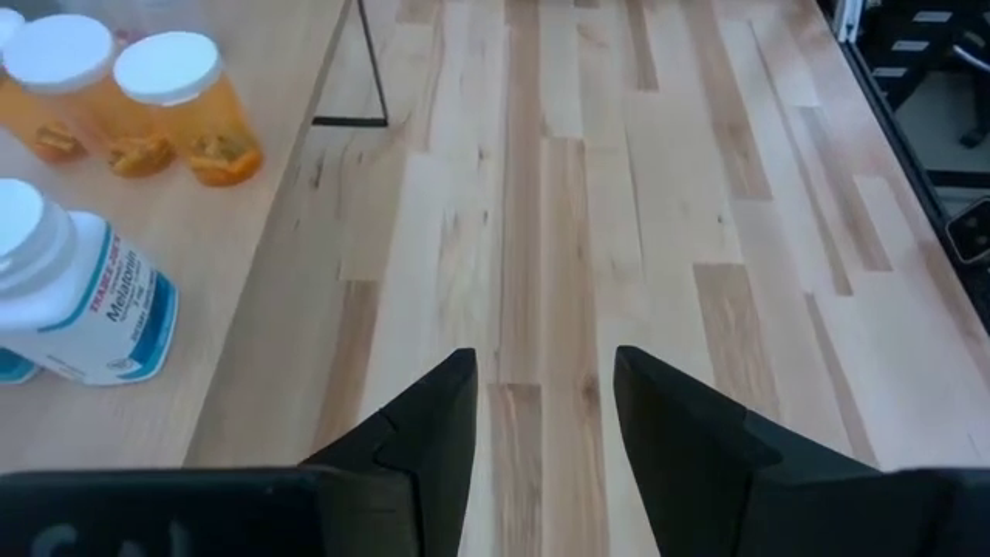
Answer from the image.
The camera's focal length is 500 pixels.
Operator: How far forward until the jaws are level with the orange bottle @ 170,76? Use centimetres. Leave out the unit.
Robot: 14.6
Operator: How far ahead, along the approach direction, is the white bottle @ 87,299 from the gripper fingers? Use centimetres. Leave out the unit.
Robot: 6.7
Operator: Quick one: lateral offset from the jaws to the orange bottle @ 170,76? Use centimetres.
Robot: left 16.0
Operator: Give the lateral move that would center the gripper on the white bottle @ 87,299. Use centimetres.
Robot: left 15.8
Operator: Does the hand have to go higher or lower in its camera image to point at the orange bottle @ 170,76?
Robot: up
